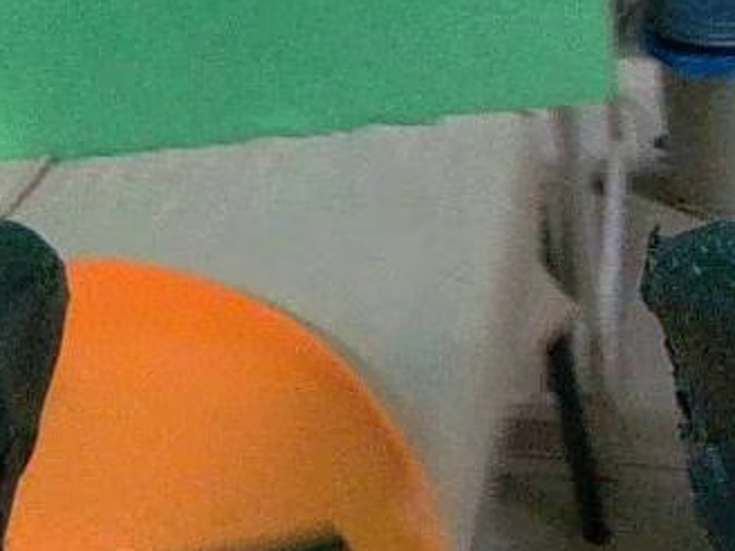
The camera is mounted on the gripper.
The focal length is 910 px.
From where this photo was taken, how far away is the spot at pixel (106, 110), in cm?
41.1 cm
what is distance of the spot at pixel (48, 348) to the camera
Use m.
0.095 m
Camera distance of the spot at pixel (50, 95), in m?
0.413 m
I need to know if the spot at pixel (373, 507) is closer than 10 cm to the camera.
No
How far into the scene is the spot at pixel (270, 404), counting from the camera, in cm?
27.1 cm
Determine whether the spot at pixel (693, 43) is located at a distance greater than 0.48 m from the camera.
Yes
